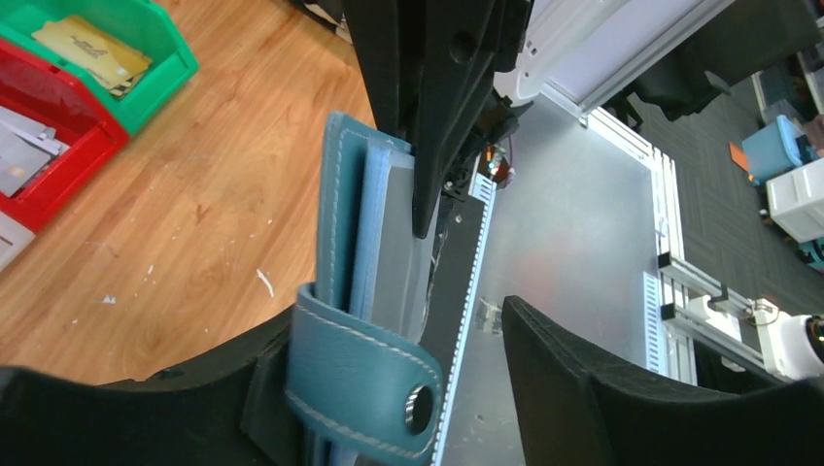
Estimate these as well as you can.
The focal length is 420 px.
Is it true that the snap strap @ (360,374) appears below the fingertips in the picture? Yep.
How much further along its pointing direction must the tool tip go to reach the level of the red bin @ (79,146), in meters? Around 0.210 m to go.
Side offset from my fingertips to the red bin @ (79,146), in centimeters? 30.5 cm to the left or so.
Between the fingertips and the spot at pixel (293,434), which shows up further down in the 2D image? The spot at pixel (293,434) is further down in the 2D image.
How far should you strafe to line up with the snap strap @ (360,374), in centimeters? I'd say 1.0 cm to the left.
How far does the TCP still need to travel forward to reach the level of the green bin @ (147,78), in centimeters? 30.7 cm from the fingertips.
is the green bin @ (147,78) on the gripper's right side nope
